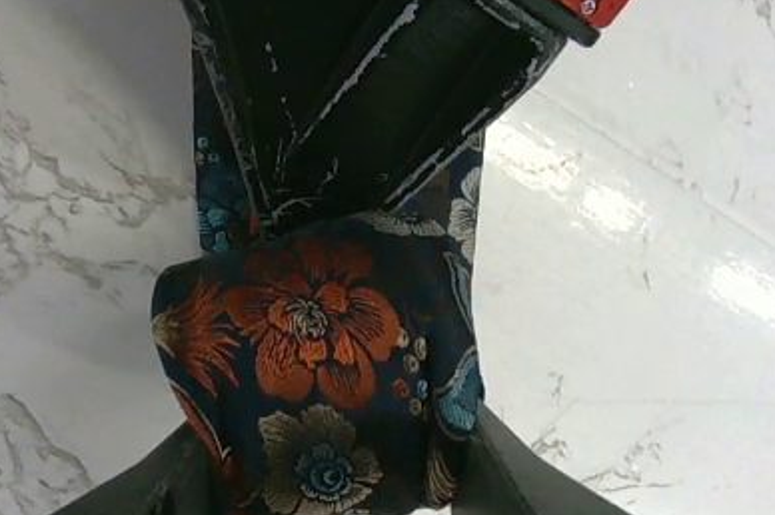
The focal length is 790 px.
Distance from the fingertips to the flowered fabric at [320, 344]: 2.9 cm.
